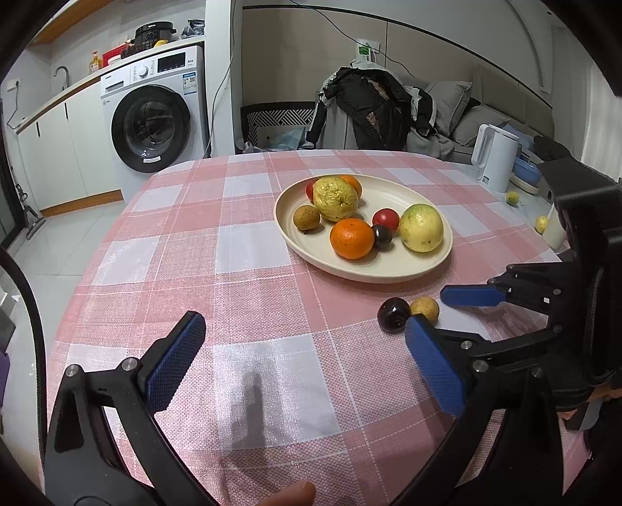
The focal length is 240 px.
Could you estimate how far the spot at pixel (x=289, y=253) is from the camera? Answer in millimeters. Roughly is fine.
231
How far from the camera would you say the spot at pixel (x=189, y=292) is? Answer in millimeters. Roughly is fine.
187
how far away is the spot at pixel (x=371, y=442) from the camera in this shot
Answer in millimeters. Roughly is fine.
100
